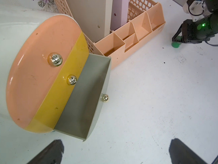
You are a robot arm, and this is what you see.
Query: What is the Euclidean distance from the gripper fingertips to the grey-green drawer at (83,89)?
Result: Approx. 222 millimeters.
